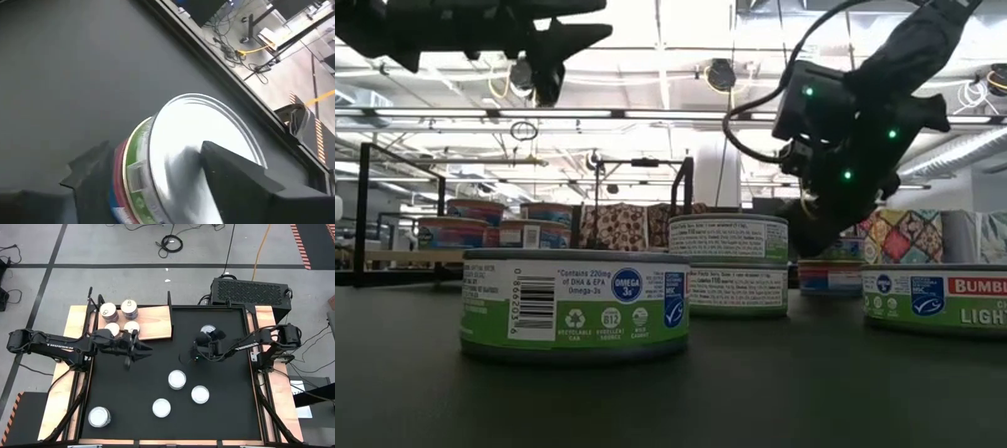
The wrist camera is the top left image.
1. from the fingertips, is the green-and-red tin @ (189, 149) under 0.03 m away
Yes
